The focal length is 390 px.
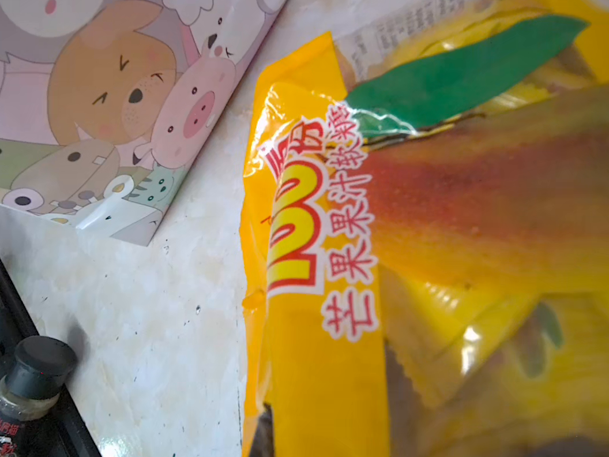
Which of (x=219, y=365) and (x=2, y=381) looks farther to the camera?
(x=2, y=381)

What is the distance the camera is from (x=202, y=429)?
0.215 metres

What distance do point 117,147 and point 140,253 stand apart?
0.323 feet

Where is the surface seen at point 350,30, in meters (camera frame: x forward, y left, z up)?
(0.208, -0.024, 0.101)

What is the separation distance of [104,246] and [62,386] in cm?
10.5

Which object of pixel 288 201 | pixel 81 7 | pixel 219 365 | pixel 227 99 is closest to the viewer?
pixel 288 201

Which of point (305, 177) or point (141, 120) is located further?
point (141, 120)

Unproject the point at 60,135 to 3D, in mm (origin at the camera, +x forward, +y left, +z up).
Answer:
(170, 112, 40)

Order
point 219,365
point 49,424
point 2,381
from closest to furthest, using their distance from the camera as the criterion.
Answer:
point 219,365
point 2,381
point 49,424

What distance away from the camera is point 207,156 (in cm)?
25.5

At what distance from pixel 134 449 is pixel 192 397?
0.059 m

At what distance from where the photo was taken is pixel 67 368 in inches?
10.93

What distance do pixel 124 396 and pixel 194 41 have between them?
0.213 metres

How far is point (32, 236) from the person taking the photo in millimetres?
371

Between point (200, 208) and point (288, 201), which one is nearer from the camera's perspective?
point (288, 201)

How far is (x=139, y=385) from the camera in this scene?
24.9 centimetres

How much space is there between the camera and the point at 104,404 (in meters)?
0.264

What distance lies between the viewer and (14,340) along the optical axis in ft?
1.090

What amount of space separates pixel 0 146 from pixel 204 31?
0.357 feet

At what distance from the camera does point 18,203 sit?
0.631ft

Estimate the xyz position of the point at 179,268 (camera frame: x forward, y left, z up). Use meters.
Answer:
(0.250, 0.083, -0.024)

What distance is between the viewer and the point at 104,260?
297 millimetres

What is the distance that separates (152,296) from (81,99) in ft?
0.440
